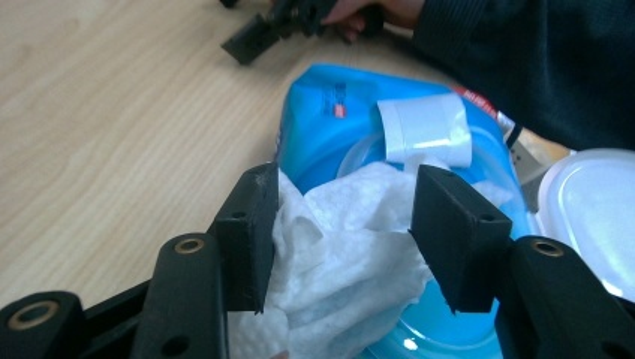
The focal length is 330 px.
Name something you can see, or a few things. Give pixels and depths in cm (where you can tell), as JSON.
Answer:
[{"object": "white round lid", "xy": [590, 208]}, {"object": "crumpled white wipe", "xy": [348, 247], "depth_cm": 9.2}]

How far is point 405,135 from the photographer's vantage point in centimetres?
13.9

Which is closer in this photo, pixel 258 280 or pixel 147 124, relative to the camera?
pixel 258 280

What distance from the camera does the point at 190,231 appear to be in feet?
0.598

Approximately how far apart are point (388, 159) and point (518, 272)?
7.8 cm

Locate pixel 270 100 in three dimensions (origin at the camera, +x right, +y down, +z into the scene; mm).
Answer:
(-36, -60, 247)

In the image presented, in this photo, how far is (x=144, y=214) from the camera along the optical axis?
7.19 inches

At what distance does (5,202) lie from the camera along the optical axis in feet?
0.566

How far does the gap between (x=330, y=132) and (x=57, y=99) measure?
19.2 cm

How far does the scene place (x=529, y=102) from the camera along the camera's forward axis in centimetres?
25.1

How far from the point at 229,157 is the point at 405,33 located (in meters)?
0.232

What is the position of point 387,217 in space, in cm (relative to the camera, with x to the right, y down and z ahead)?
(2.2, 1.2, 10.3)

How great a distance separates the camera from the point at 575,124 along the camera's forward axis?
24.6 cm

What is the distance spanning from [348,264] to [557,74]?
10.01 inches

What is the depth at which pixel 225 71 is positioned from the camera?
256 millimetres

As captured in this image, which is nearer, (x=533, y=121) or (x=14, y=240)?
(x=14, y=240)

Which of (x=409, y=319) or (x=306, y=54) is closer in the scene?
(x=409, y=319)

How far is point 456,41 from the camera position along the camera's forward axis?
26.8 centimetres
